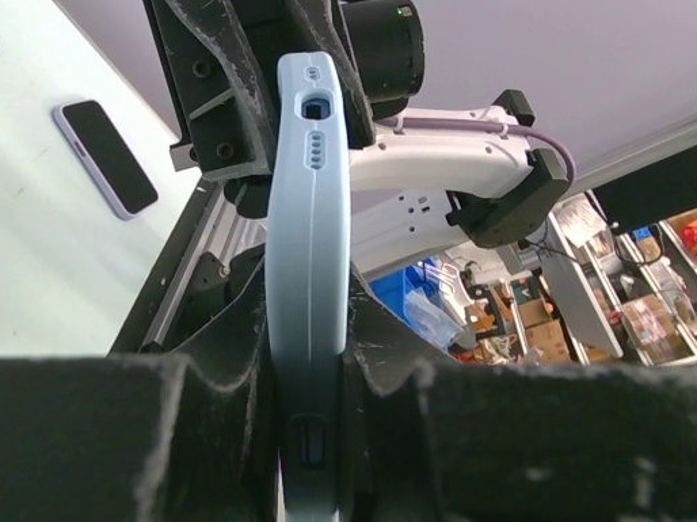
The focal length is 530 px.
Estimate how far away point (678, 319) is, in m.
3.65
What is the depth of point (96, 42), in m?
0.77
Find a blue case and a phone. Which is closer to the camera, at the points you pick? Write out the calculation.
Blue case: at (308, 206), depth: about 8.2 cm
Phone: at (86, 125), depth: about 61.8 cm
Comparison: 8.2 < 61.8
Answer: blue case
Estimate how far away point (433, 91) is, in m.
0.79
